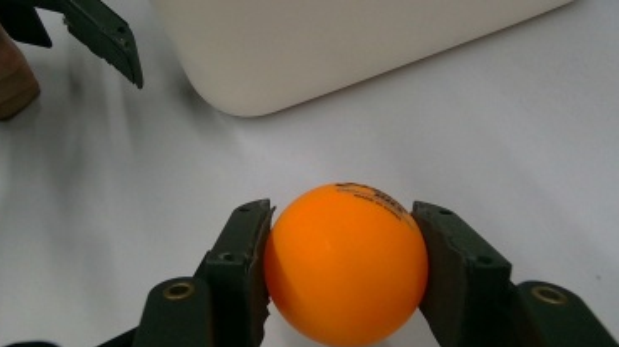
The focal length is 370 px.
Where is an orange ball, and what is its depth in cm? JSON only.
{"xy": [346, 262], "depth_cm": 6.4}
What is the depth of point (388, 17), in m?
0.16
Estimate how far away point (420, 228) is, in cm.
8.4
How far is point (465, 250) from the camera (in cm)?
6.8
